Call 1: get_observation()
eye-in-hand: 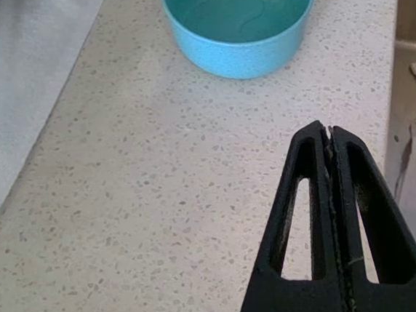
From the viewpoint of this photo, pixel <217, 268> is 31 cm away.
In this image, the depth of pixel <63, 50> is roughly 40 cm.
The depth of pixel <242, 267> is 31 cm.
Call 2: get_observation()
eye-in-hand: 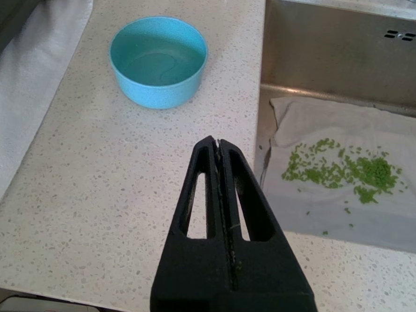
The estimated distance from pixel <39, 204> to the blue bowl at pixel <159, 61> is 23 cm.
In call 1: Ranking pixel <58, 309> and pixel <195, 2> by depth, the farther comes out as pixel <195, 2>.
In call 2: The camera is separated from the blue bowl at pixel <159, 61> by 40 cm.
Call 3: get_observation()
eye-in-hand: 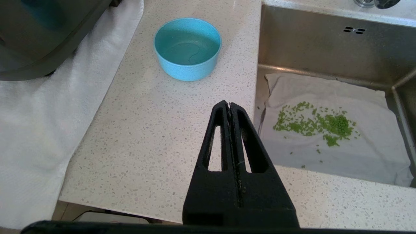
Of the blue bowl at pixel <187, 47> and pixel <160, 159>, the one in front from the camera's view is pixel <160, 159>.
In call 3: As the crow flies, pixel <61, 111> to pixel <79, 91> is 4 cm.
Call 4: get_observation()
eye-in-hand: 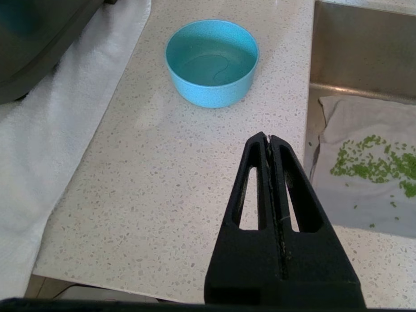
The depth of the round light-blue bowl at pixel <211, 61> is 40 cm.
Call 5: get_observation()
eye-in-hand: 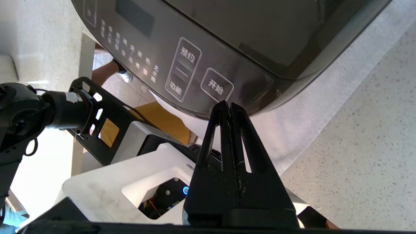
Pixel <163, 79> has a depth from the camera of 17 cm.
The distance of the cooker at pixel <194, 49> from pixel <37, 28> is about 76 cm.
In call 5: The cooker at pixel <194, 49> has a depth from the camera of 15 cm.
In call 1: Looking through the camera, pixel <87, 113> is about 37 cm away.
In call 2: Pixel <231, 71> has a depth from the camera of 41 cm.
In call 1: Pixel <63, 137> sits 37 cm from the camera.
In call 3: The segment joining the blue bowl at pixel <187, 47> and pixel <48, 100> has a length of 25 cm.
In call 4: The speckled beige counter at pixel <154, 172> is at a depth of 34 cm.
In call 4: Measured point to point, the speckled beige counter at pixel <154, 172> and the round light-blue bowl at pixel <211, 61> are 17 cm apart.
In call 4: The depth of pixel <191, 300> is 27 cm.
